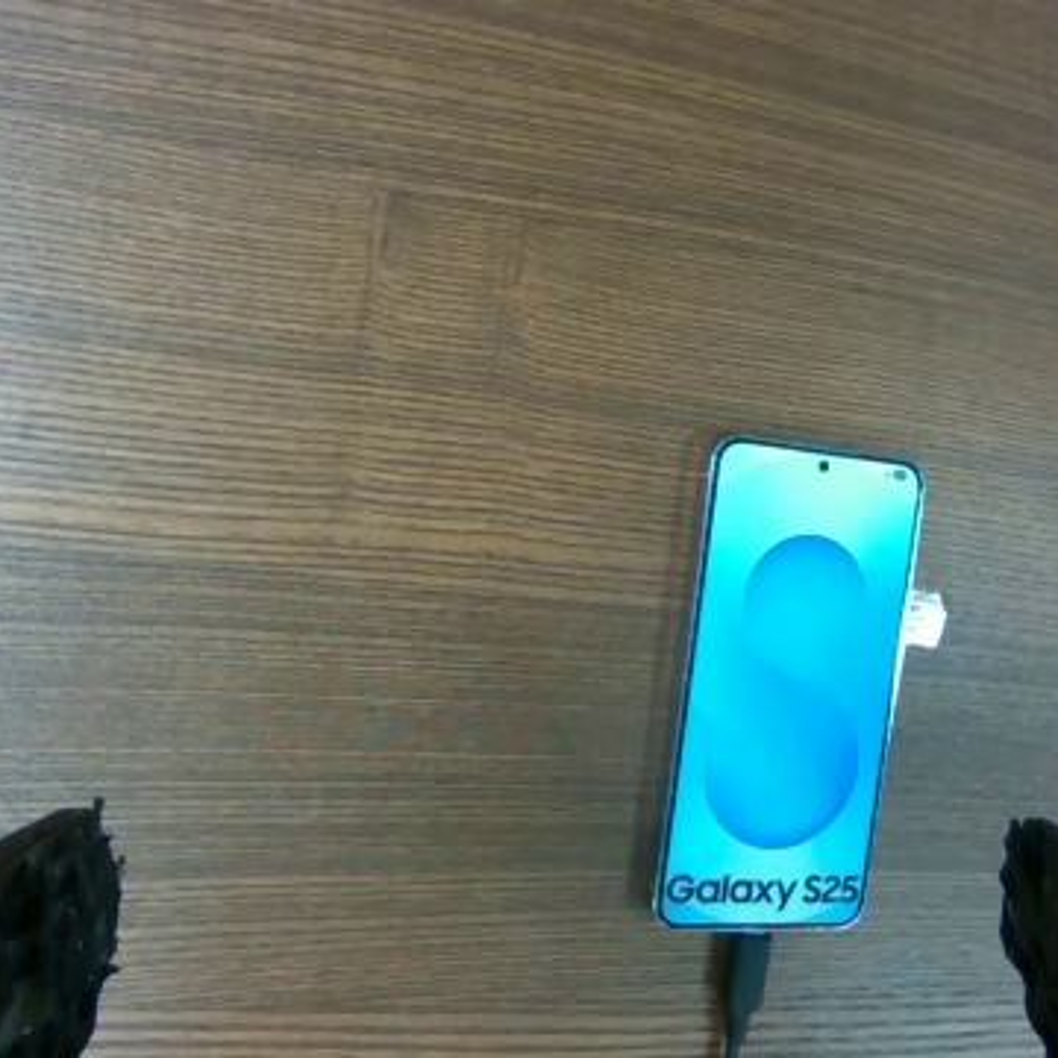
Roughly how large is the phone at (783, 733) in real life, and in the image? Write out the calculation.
Real size ≈ 14.4 cm
Edges: (759, 926), (820, 451)
Size in pixels = √((820 − 759)² + (926 − 451)²) = 479 px
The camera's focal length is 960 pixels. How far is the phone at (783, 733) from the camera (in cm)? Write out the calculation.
Distance = focal length × real size ÷ size in pixels = 960 × 14.4 ÷ 479 = 28.9 cm
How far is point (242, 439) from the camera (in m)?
0.244
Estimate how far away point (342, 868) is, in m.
0.259
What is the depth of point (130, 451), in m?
0.237
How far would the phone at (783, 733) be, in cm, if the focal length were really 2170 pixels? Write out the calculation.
Distance = focal length × real size ÷ size in pixels = 2170 × 14.4 ÷ 479 = 65.2 cm
